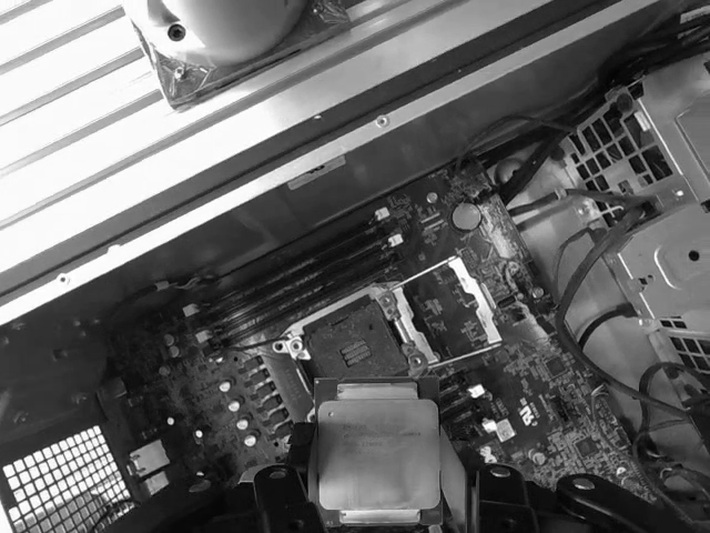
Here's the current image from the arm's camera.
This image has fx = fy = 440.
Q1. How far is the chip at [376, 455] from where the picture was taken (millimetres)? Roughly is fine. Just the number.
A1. 154

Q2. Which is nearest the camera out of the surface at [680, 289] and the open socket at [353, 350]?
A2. surface at [680, 289]

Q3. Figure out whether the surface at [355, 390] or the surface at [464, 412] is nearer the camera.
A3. surface at [355, 390]

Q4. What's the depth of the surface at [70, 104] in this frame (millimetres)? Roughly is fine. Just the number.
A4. 354

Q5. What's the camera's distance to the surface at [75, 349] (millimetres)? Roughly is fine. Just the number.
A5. 244

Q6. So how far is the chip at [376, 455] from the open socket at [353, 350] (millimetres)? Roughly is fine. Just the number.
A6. 156

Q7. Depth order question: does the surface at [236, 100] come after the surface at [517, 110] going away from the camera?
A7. Yes

